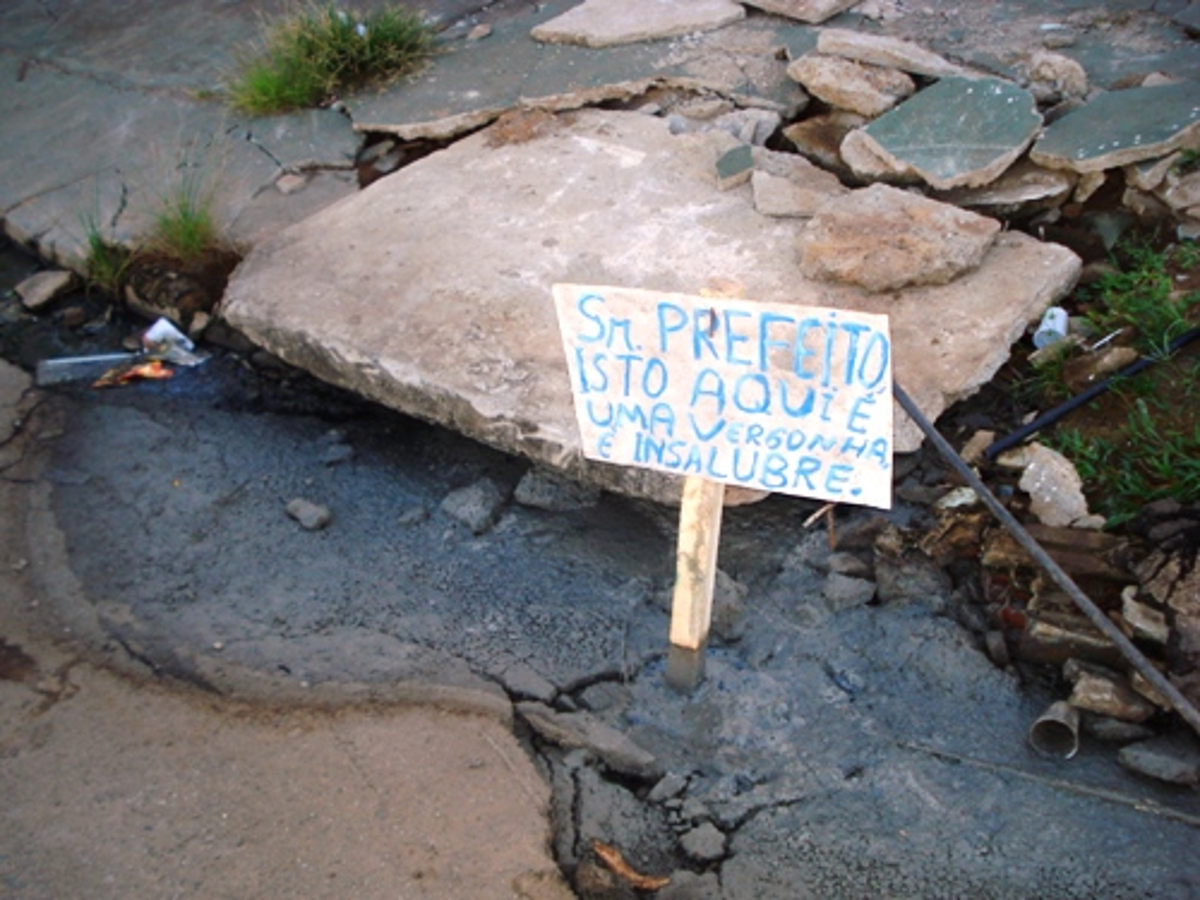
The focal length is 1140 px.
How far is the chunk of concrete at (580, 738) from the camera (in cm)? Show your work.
Edge pixels: (515, 704), (663, 772)
True size ≈ 36.0 cm
Apparent size = √((663 − 515)² + (772 − 704)²) = 163 px
Depth = focal length × true size ÷ apparent size = 1140 × 36.0 ÷ 163 = 251.8 cm
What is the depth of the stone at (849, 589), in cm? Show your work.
Edge pixels: (823, 591), (875, 591)
True size ≈ 12.7 cm
Apparent size = 875 − 823 = 52 px
Depth = focal length × true size ÷ apparent size = 1140 × 12.7 ÷ 52 = 278.4 cm
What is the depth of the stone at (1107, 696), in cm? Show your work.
Edge pixels: (1071, 689), (1155, 708)
True size ≈ 18.2 cm
Apparent size = √((1155 − 1071)² + (708 − 689)²) = 86 px
Depth = focal length × true size ÷ apparent size = 1140 × 18.2 ÷ 86 = 241.3 cm
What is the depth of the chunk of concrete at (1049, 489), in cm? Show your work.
Edge pixels: (1032, 443), (1072, 525)
True size ≈ 22.4 cm
Apparent size = √((1072 − 1032)² + (525 − 443)²) = 91 px
Depth = focal length × true size ÷ apparent size = 1140 × 22.4 ÷ 91 = 280.6 cm
